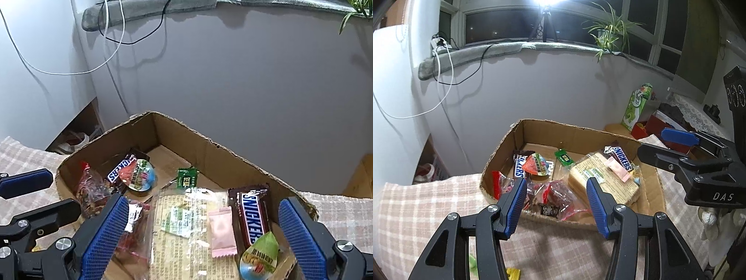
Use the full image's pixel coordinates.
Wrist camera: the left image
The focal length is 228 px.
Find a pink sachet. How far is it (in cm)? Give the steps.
Pixel: (222, 231)
Endpoints: (210, 233), (233, 230)
Size in the image = √((233 - 210)² + (233 - 230)²) = 23 px
True size ≈ 2.1 cm
Depth = focal length × true size / size in the image = 228 × 2.1 / 23 = 20.8 cm
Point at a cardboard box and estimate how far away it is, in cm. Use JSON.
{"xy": [230, 159], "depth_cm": 24.7}
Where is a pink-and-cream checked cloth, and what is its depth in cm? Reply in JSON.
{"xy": [360, 218], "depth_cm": 22.1}
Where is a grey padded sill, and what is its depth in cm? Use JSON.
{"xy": [164, 2], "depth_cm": 49.3}
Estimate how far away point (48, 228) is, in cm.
11.1
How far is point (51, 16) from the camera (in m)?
0.474
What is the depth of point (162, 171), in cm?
30.1
